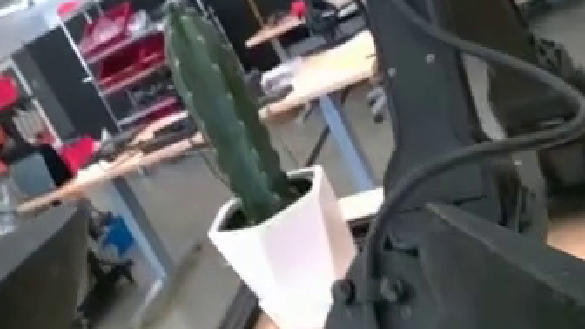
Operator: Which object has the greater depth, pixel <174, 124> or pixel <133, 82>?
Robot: pixel <133, 82>
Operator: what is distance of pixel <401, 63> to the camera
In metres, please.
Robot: 0.34 metres
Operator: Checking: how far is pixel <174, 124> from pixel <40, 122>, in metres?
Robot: 1.00 metres
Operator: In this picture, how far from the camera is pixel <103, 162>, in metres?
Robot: 2.46 metres
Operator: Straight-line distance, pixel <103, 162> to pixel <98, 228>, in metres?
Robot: 0.90 metres
